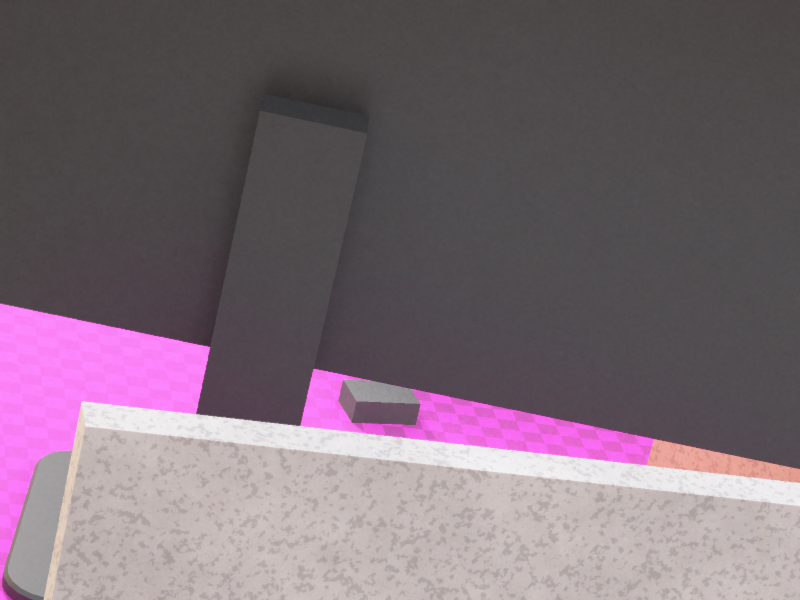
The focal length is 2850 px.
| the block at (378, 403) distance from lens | 1.8 metres. |
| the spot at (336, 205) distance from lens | 1.4 metres. |
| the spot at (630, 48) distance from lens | 1.4 metres. |
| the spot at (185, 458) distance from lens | 1.1 metres. |
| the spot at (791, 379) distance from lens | 1.5 metres. |
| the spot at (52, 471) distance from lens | 1.6 metres. |
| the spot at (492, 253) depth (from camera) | 1.5 metres. |
